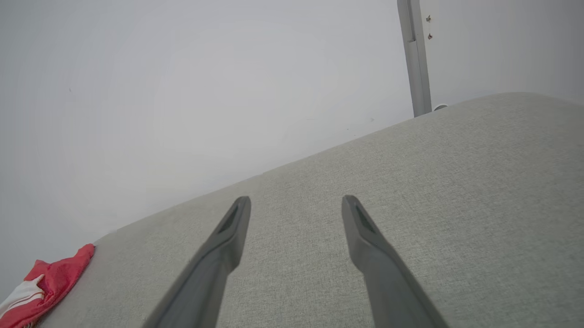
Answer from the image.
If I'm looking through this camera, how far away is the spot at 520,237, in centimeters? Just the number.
17.8
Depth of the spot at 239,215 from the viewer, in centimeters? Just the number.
9.2
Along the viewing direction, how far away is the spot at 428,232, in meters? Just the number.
0.215
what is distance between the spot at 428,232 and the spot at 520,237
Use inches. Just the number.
2.7
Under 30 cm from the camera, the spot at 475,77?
No.
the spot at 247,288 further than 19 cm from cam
Yes.
